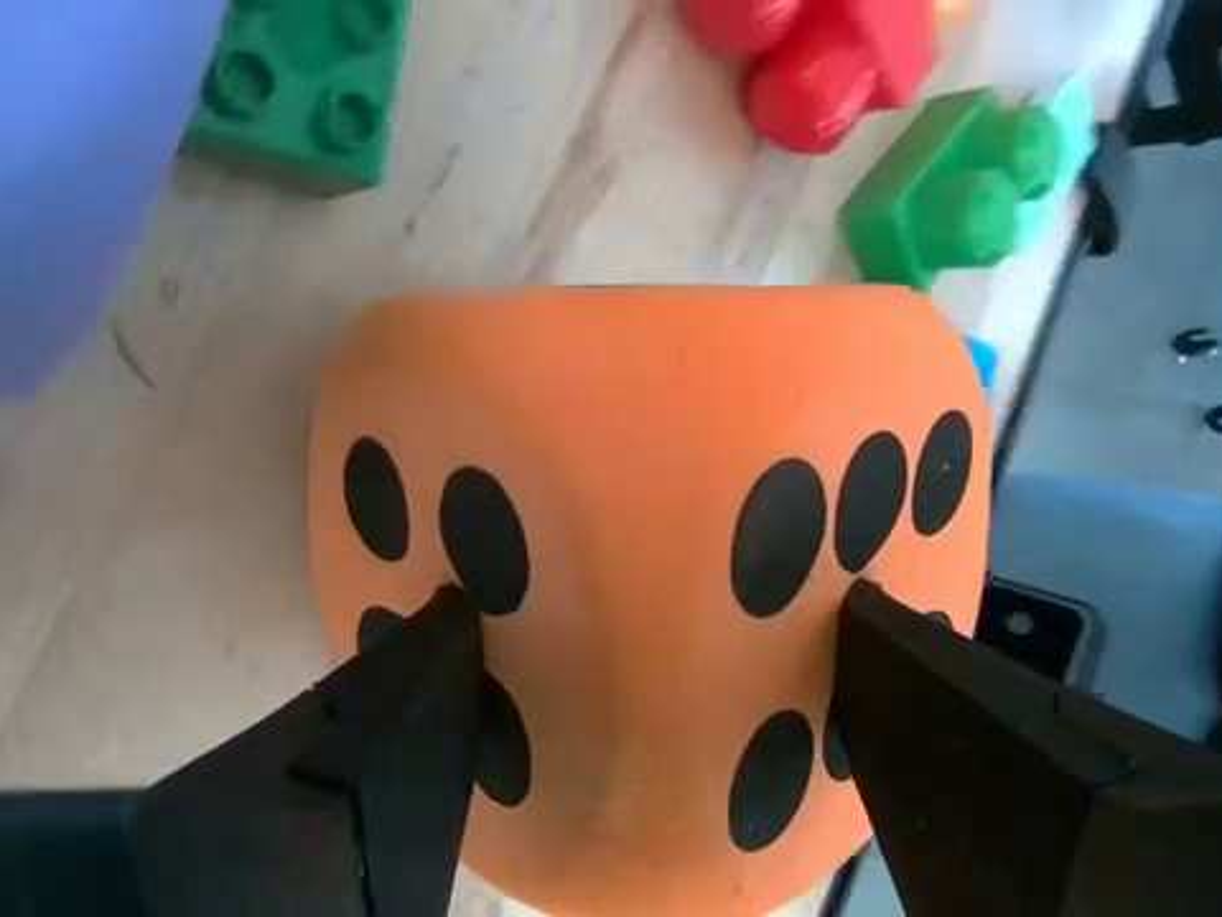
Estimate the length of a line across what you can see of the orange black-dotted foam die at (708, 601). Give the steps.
Real size ~ 10.1 cm
Opposite edges: (319, 601), (976, 601)
Apparent size = 976 - 319 = 657 px
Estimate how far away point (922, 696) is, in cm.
7.9
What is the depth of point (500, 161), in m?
0.162
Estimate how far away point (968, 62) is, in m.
0.261
